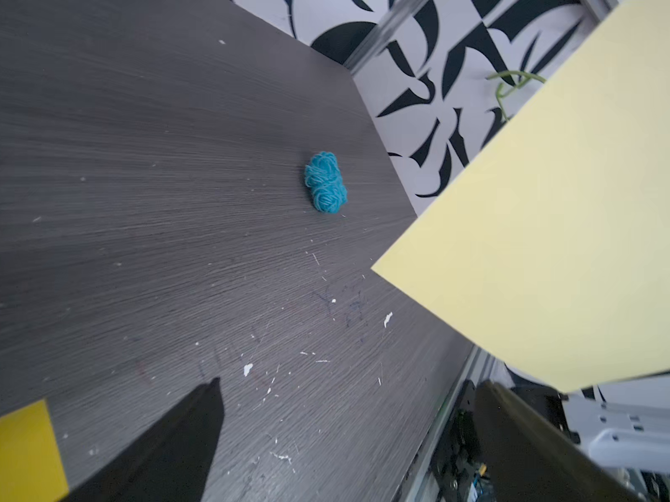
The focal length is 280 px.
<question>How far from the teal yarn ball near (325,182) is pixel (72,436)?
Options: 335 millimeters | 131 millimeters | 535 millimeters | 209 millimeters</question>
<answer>335 millimeters</answer>
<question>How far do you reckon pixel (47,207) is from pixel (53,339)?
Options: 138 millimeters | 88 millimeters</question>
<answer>88 millimeters</answer>
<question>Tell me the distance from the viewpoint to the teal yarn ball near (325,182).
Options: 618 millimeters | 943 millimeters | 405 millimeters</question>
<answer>405 millimeters</answer>
